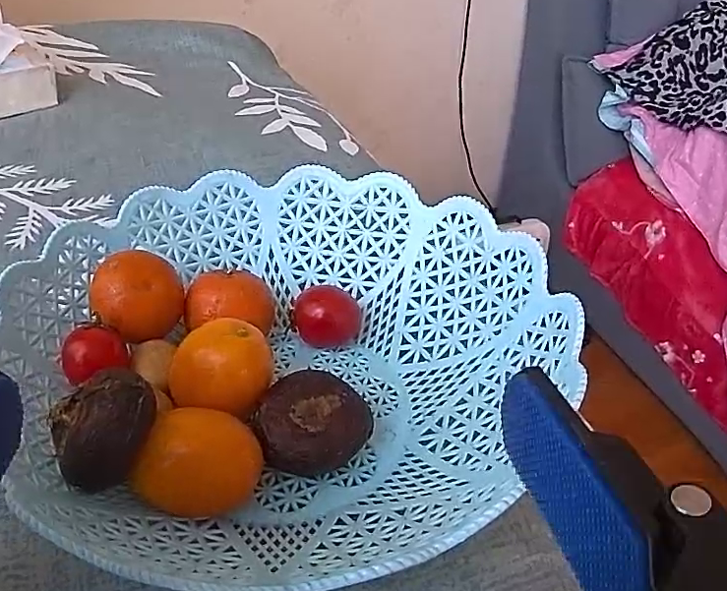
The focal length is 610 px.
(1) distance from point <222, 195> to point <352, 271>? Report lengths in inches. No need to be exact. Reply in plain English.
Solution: Measured point to point, point <222, 195> and point <352, 271> are 3 in apart.
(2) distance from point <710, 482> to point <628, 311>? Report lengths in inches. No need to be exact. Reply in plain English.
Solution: Measured point to point, point <710, 482> and point <628, 311> are 18 in apart.
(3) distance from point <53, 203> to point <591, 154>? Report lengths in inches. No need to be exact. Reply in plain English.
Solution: Measured point to point, point <53, 203> and point <591, 154> are 58 in apart.
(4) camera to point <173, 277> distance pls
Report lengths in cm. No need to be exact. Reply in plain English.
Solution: Point <173, 277> is at a depth of 24 cm.
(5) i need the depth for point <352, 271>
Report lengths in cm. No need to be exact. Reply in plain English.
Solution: The camera is separated from point <352, 271> by 29 cm.
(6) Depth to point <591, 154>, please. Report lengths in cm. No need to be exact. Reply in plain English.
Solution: From the viewpoint of this photo, point <591, 154> is 153 cm away.
